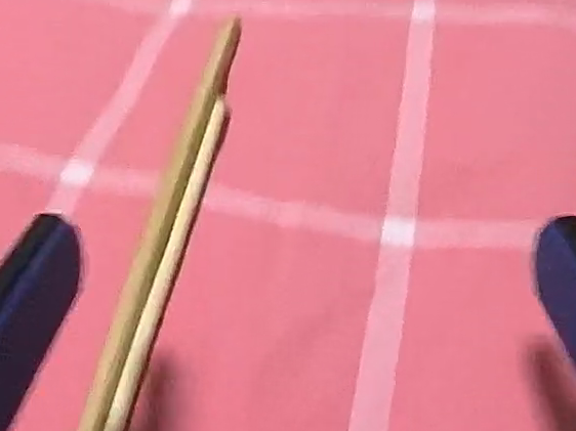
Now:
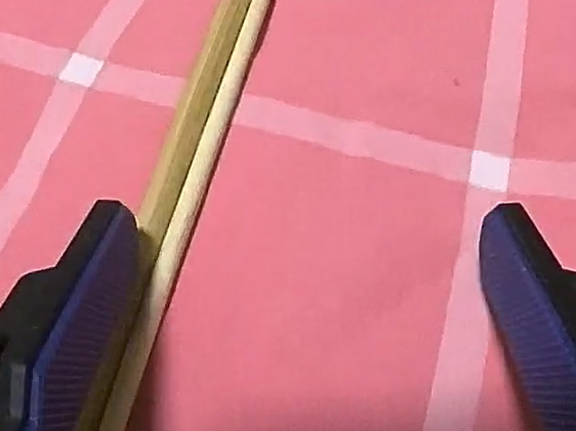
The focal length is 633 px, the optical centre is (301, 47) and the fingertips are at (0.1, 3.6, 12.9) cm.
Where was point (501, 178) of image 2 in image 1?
[408, 236]
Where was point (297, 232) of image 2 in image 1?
[248, 289]
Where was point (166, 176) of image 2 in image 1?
[147, 254]
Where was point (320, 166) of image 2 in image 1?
[264, 236]
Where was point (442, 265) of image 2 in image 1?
[359, 307]
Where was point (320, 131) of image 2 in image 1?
[264, 210]
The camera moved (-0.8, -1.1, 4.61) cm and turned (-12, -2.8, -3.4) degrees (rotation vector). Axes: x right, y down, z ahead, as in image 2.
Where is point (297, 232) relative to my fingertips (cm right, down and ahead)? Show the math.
Match in image 1: (248, 289)
Lens distortion: too large to triangulate
Depth ≈ 13.2 cm
Right of the camera = (x − centre x) × depth ÷ focal length = (297 − 301) × 13.2 ÷ 633 = -0.1 cm
Down from the camera = (y − centre y) × depth ÷ focal length = (232 − 47) × 13.2 ÷ 633 = 3.9 cm
From the fingertips = (right, down, depth) − fingertips = (-0.1, 3.9, 13.2) − (0.1, 3.6, 12.9) = (-0.2, 0.3, 0.3) cm
Between the fingers? yes
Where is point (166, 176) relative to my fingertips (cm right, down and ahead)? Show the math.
Match in image 1: (147, 254)
Lens distortion: too large to triangulate
Depth ≈ 13.7 cm
Right of the camera = (x − centre x) × depth ÷ focal length = (166 − 301) × 13.7 ÷ 633 = -2.9 cm
Down from the camera = (y − centre y) × depth ÷ focal length = (176 − 47) × 13.7 ÷ 633 = 2.8 cm
From the fingertips = (right, down, depth) − fingertips = (-2.9, 2.8, 13.7) − (0.1, 3.6, 12.9) = (-3.0, -0.8, 0.8) cm
Between the fingers? maybe
